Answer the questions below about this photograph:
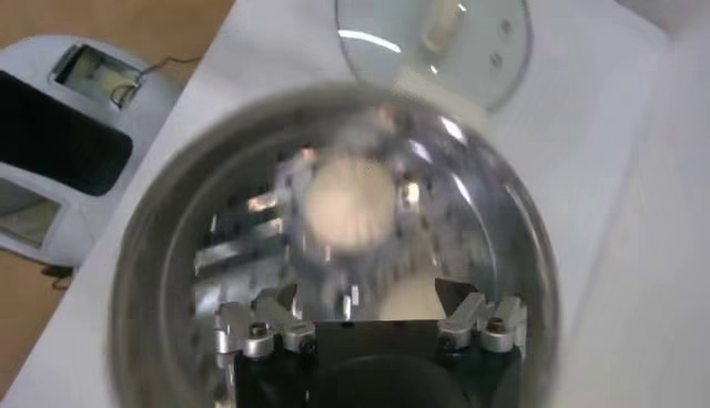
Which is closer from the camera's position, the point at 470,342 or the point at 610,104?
the point at 470,342

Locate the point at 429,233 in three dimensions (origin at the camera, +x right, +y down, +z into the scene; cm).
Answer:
(6.1, 1.9, 31.1)

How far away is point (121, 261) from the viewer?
0.22 m

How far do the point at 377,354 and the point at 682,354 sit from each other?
1.995 feet

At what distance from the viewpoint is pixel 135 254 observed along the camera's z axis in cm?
23.1

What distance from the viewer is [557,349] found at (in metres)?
0.25

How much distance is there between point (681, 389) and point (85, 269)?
2.613 feet

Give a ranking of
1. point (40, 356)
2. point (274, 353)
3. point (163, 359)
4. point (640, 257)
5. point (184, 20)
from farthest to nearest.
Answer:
point (184, 20) → point (640, 257) → point (40, 356) → point (163, 359) → point (274, 353)

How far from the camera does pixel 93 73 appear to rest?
1.00 m

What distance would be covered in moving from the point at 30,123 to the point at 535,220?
912mm

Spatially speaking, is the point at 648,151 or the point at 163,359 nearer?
the point at 163,359

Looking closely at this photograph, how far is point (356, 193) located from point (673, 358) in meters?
0.55

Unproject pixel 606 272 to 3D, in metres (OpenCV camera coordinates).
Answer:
(0.353, 0.088, 0.514)

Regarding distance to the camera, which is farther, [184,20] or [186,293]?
[184,20]

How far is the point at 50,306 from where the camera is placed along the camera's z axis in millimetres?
1082

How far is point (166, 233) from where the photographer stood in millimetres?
271

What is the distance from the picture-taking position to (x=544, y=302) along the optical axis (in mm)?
257

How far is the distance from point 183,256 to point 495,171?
0.25 meters

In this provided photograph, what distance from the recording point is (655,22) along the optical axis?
578mm

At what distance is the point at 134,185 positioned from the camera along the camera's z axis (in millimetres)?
436

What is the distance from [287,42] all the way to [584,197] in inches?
18.38

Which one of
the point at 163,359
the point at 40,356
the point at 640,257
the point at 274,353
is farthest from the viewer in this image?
the point at 640,257

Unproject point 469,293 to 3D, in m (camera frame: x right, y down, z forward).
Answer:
(0.060, 0.044, 0.196)
